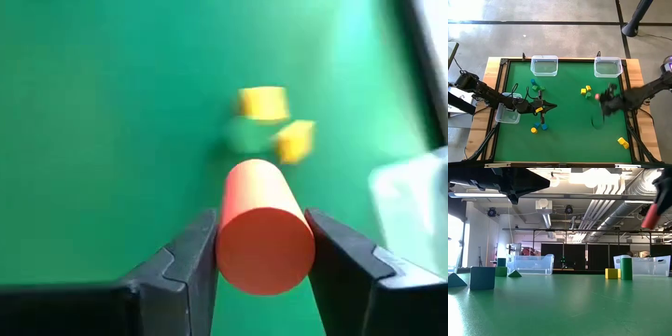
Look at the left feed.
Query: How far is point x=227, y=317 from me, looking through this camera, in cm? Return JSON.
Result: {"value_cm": 27.1}
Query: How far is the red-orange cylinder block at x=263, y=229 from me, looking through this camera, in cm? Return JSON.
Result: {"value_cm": 8.9}
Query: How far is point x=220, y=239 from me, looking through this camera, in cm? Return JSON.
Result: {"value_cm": 8.9}
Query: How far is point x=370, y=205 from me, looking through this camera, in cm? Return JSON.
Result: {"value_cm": 34.0}
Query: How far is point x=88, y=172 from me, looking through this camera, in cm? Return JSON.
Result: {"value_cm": 25.0}
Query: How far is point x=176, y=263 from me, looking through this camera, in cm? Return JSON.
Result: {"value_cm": 6.7}
